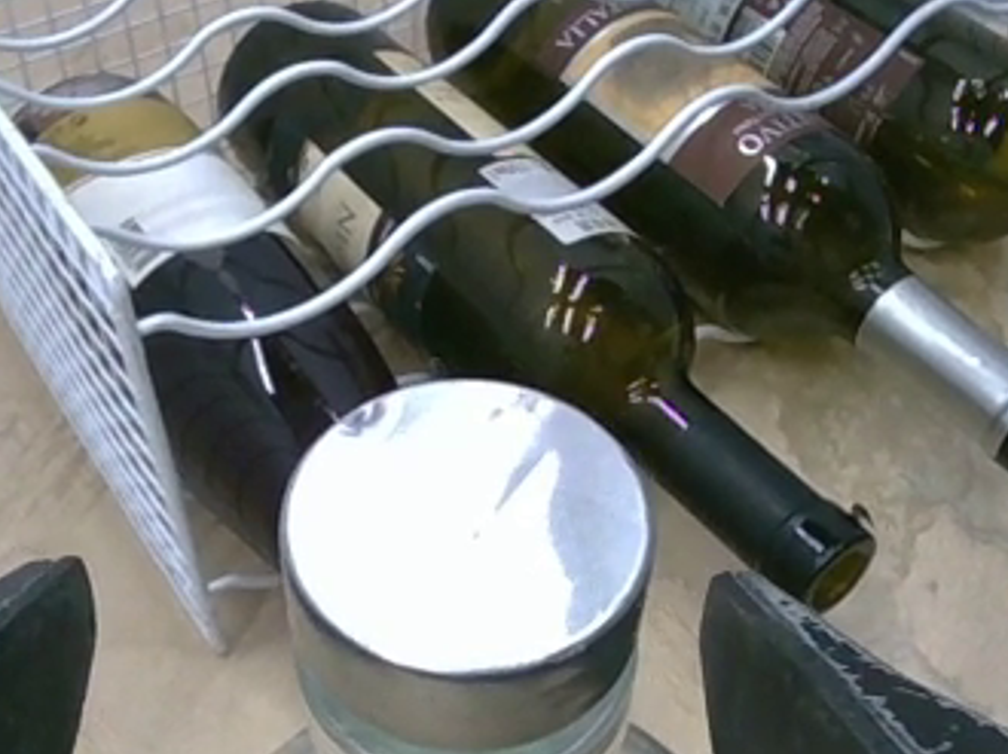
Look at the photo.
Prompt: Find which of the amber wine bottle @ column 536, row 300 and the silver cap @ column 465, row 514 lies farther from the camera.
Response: the amber wine bottle

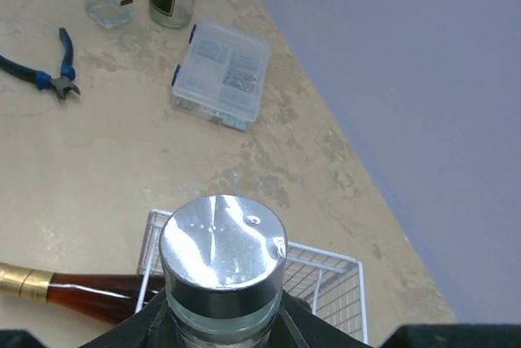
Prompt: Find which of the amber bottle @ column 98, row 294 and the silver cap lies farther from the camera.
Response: the amber bottle

